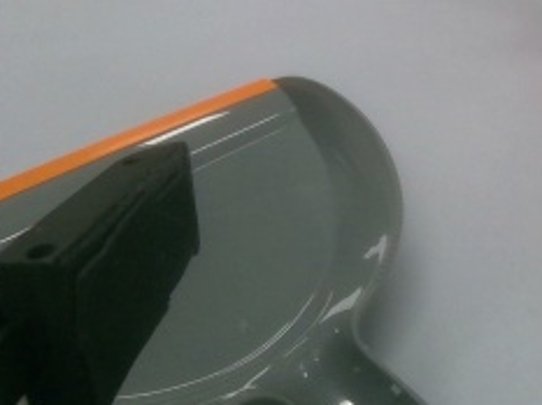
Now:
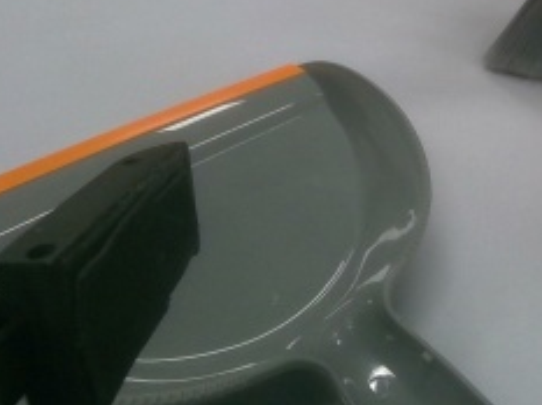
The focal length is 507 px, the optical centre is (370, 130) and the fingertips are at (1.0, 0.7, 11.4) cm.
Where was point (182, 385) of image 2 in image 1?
out of view
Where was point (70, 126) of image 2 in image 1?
[42, 144]
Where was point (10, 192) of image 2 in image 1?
out of view
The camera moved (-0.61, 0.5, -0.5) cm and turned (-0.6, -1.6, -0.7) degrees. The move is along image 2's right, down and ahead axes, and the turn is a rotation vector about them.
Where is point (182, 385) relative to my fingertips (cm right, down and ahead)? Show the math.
Match in image 1: out of view, so can't triangulate
Depth ≈ 15.5 cm
Right of the camera = (x - centre x) · depth / focal length = (182 - 370) · 15.5 / 507 = -5.7 cm
Down from the camera = (y - centre y) · depth / focal length = (385 - 130) · 15.5 / 507 = 7.8 cm
Offset = (right, down, depth) - fingertips = (-5.7, 7.8, 15.5) - (1.0, 0.7, 11.4) = (-6.7, 7.1, 4.1) cm
Would closing now pinch that exact spot? no
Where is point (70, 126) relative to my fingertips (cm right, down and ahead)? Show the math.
Match in image 1: (42, 144)
Lens distortion: too large to triangulate
Depth ≈ 23.4 cm
Right of the camera ≈ -14.0 cm
Down from the camera ≈ -0.2 cm
Offset = (right, down, depth) - fingertips = (-14.0, -0.2, 23.4) - (1.0, 0.7, 11.4) = (-15.0, -0.9, 12.0) cm
Would closing now pinch that exact spot? no
